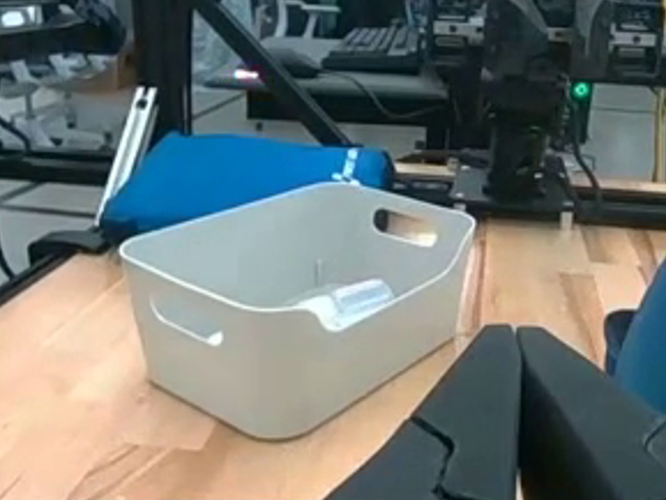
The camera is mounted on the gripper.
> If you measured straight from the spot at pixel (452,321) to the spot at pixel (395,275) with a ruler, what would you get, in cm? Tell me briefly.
The distance from the spot at pixel (452,321) to the spot at pixel (395,275) is 6.7 cm.
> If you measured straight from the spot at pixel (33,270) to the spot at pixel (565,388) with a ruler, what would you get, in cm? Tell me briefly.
The distance from the spot at pixel (33,270) to the spot at pixel (565,388) is 58.8 cm.
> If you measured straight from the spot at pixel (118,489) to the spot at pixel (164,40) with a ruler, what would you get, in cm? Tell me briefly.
The distance from the spot at pixel (118,489) to the spot at pixel (164,40) is 49.2 cm.
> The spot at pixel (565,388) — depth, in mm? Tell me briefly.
The distance between the lens and the spot at pixel (565,388) is 81 mm.
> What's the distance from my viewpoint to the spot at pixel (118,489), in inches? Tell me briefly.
From where the picture was taken, the spot at pixel (118,489) is about 14.8 in away.
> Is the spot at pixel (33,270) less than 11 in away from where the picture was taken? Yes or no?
no
